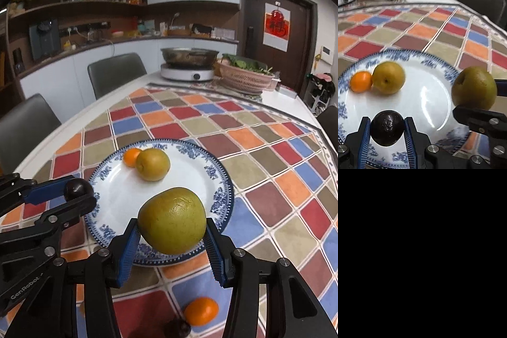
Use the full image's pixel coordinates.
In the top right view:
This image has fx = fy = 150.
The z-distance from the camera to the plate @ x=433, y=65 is 27 centimeters.
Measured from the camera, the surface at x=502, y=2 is 56 centimeters away.
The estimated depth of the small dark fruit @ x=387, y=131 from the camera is 10 centimeters.
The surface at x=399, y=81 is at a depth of 20 centimeters.
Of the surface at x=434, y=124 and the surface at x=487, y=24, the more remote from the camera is the surface at x=487, y=24.
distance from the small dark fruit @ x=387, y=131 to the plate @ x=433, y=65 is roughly 19 centimeters
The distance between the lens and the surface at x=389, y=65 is 20 centimeters.
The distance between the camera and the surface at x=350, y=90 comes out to 21 centimeters.
